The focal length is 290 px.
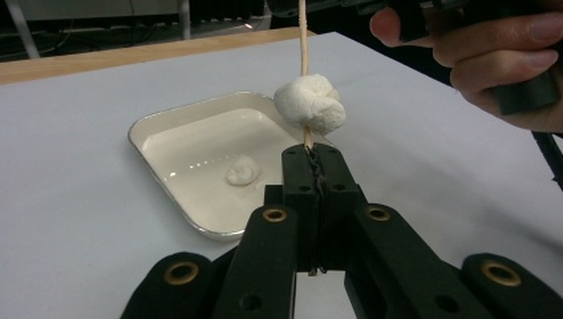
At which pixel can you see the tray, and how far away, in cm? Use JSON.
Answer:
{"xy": [160, 122], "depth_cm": 27.0}

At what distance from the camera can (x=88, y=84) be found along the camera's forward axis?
12.50 inches

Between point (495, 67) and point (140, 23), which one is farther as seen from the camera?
point (140, 23)

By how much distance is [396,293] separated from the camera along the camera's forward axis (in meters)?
0.052

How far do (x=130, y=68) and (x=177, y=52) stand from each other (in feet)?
0.361

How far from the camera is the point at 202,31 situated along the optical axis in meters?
2.123

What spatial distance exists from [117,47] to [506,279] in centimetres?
210.3

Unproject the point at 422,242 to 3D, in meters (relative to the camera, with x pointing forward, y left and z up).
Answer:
(0.063, -0.031, -0.018)

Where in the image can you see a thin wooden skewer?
(304, 40)

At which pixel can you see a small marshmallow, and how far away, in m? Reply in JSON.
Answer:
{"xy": [242, 172], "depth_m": 0.247}

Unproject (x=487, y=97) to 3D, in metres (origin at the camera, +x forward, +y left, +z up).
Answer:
(0.176, -0.127, 0.038)

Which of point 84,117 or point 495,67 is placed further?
point 84,117

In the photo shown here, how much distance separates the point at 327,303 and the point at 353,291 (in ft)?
0.397

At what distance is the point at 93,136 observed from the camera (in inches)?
10.18

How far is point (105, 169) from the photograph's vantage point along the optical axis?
233mm

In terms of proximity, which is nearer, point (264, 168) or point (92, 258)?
point (92, 258)

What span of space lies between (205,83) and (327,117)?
28.0cm

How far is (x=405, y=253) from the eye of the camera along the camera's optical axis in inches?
2.36

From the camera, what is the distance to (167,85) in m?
0.341

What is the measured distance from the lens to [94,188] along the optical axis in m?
0.217
